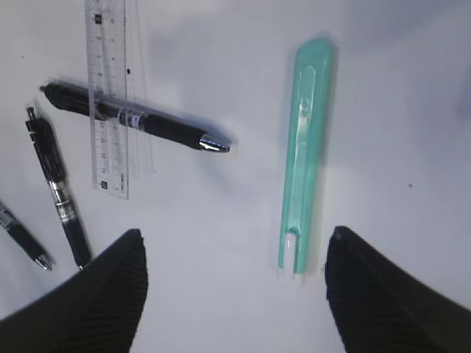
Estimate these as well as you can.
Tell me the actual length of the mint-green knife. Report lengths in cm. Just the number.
9.8

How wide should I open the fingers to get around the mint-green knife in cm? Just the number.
1.8

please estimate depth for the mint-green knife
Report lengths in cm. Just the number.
17.3

